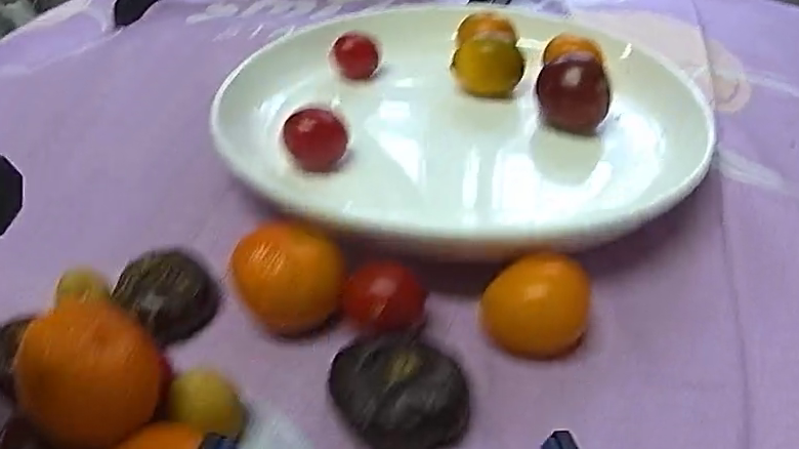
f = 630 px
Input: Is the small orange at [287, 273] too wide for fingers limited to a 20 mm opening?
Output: Yes.
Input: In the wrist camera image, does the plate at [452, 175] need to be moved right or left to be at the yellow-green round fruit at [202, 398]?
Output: Left.
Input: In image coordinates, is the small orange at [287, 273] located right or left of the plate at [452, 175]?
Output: Left.
